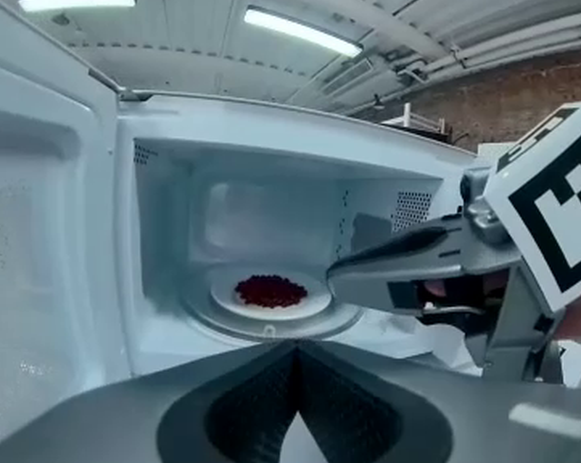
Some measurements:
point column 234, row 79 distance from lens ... 3.55 m.
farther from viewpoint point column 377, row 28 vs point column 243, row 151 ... Point column 377, row 28.
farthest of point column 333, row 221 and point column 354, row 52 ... Point column 354, row 52.
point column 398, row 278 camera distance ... 0.13 m.
